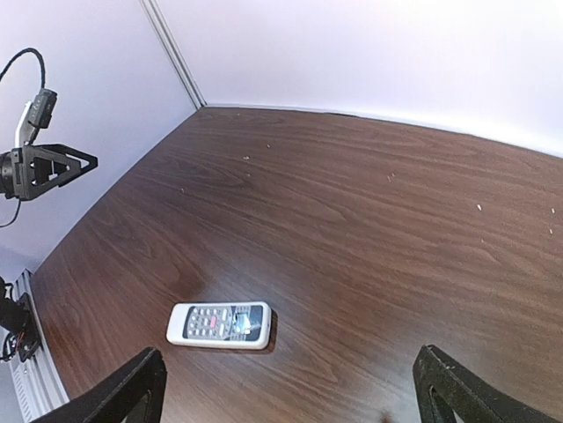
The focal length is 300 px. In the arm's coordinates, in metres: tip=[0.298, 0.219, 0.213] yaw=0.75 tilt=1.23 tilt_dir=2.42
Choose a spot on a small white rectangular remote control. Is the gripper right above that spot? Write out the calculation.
Small white rectangular remote control: at (208, 325)
Where the gripper would land: (353, 419)
Offset right in the image: about -0.153 m
Offset up in the image: about 0.111 m
Image right, in the arm's axes = (cos(yaw), sin(yaw)) = (cos(0.75), sin(0.75)) = (0.732, 0.682)
Image up, in the arm's axes = (-sin(yaw), cos(yaw)) = (-0.682, 0.732)
Move = offset right * image right + offset up * image up = -0.153 * (0.732, 0.682) + 0.111 * (-0.682, 0.732) = (-0.188, -0.023) m
Target = tip + move = (0.298, 0.219) + (-0.188, -0.023) = (0.110, 0.196) m
Length of the move = sqrt((-0.188)^2 + (-0.023)^2) = 0.189 m
Lined up (within 0.02 m)? 0.189 >= 0.02, so no
